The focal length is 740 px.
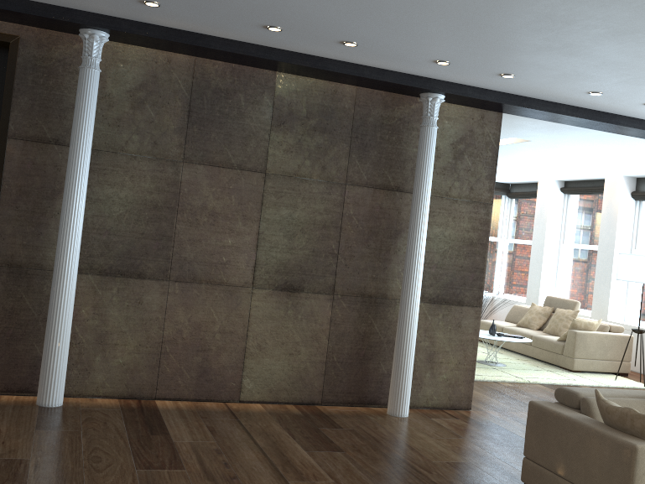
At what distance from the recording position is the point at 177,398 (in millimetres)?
6317

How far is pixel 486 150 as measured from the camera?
7.17 meters

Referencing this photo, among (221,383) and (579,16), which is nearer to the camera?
(579,16)

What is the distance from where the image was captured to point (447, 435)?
6177mm

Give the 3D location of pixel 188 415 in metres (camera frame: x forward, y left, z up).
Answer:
(5.89, 1.05, -1.36)

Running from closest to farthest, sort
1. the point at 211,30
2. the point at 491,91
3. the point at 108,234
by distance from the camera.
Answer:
the point at 211,30
the point at 108,234
the point at 491,91

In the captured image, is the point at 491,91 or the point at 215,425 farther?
the point at 491,91

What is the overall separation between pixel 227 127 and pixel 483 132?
2502mm

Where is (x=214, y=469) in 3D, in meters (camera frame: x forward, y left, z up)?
(4.70, 0.67, -1.42)

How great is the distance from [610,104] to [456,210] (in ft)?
5.51

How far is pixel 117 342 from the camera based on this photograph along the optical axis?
6.14 metres

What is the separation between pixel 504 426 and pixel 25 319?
4195mm

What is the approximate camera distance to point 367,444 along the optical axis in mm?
5661

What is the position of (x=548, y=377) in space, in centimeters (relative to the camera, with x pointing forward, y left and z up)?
(966, -292, -174)

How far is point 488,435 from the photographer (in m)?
6.33

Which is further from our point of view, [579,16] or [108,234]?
[108,234]

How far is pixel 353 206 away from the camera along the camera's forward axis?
266 inches

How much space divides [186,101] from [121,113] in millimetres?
546

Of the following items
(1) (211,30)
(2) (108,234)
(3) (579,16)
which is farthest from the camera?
(2) (108,234)

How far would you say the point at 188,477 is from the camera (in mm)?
4495

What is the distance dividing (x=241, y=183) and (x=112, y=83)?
1.34 meters

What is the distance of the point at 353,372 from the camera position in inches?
269

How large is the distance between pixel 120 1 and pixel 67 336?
2542 mm
